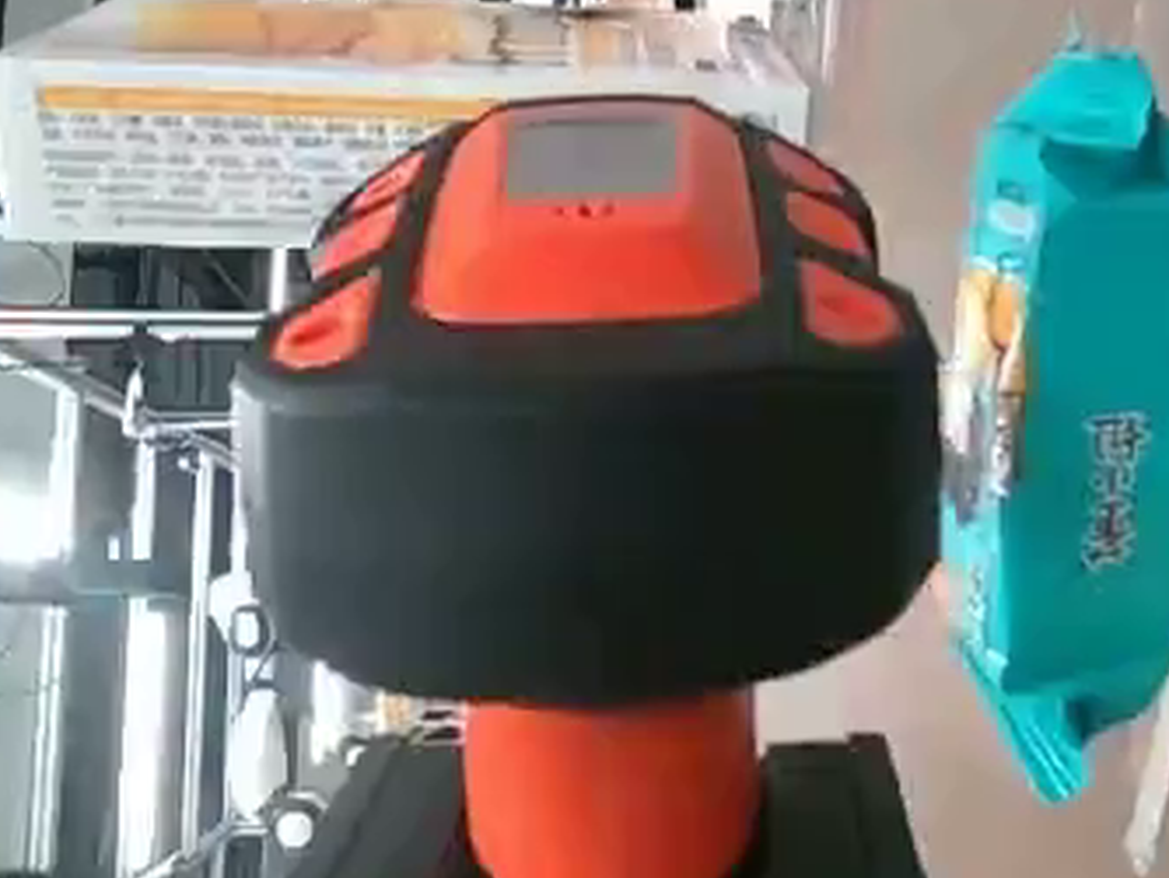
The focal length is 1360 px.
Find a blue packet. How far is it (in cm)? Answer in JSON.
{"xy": [1104, 211], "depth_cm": 20.4}
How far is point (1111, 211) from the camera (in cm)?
20.4
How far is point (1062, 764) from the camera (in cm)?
22.4
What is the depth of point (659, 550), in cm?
9.0
